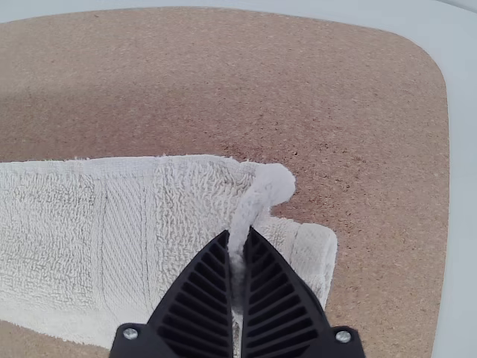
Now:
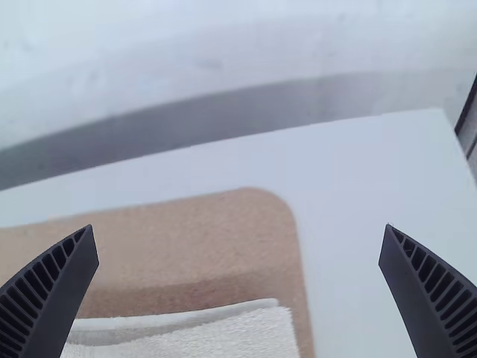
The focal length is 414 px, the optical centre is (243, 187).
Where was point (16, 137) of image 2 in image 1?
out of view
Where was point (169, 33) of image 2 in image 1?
out of view
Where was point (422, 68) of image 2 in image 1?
out of view
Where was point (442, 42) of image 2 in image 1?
out of view
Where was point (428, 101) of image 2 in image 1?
out of view
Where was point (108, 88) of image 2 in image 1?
out of view
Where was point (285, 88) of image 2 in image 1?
out of view
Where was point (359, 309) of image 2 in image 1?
out of view
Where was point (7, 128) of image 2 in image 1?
out of view
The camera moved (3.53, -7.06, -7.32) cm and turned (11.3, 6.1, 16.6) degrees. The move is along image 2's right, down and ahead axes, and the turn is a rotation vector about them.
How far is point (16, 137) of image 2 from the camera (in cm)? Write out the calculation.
Match in image 1: out of view, so can't triangulate
Depth ≈ 71.0 cm
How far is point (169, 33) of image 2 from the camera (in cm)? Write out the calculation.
Match in image 1: out of view, so can't triangulate
Depth ≈ 57.3 cm
